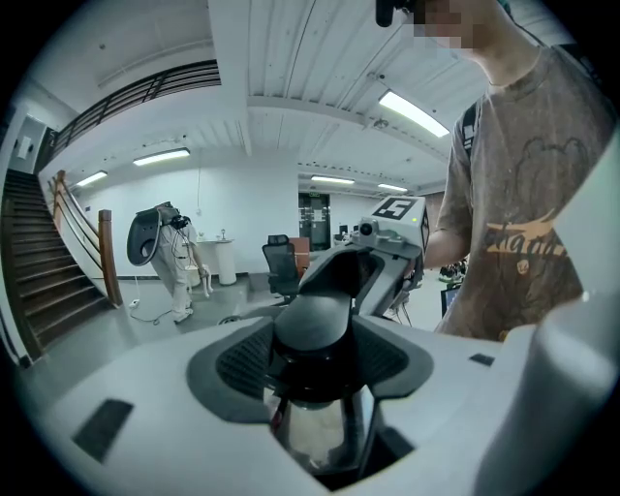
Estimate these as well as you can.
<question>Estimate the real-world distance between the spot at pixel (240, 285) and the spot at pixel (393, 182). Use feet.</question>
<answer>17.3 ft</answer>
<question>What depth does the camera see the spot at pixel (333, 200) at, in feet?</question>
<answer>15.1 ft</answer>
<question>Tell me which of the spot at pixel (239, 301) and the spot at pixel (240, 285) is more distant from the lens.</question>
<answer>the spot at pixel (240, 285)</answer>
<question>How do the spot at pixel (393, 182) and the spot at pixel (416, 171) compare, which is closer to the camera?</question>
<answer>the spot at pixel (416, 171)</answer>
<question>In this picture, how far from the camera is the spot at pixel (227, 231), in feet?</question>
<answer>8.2 ft</answer>
<question>Can you measure the spot at pixel (239, 301) to the spot at pixel (290, 135), in feet?</question>
<answer>9.3 ft</answer>
<question>Is the spot at pixel (290, 135) nearer than 15 ft to the camera or not?</question>
<answer>yes</answer>
